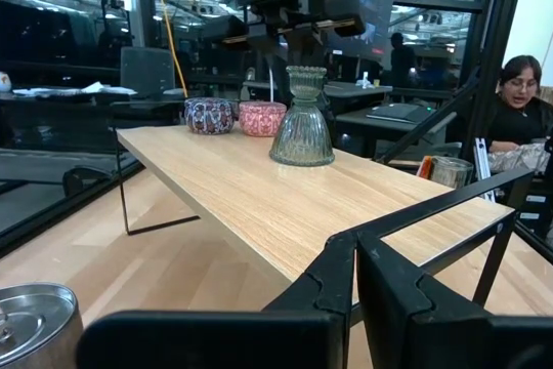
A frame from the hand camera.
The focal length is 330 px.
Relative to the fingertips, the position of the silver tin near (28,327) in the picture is lower.
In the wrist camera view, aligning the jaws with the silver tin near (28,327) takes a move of 0.185 metres to the left and 0.090 metres down.
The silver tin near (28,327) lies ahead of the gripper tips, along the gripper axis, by 0.058 metres.
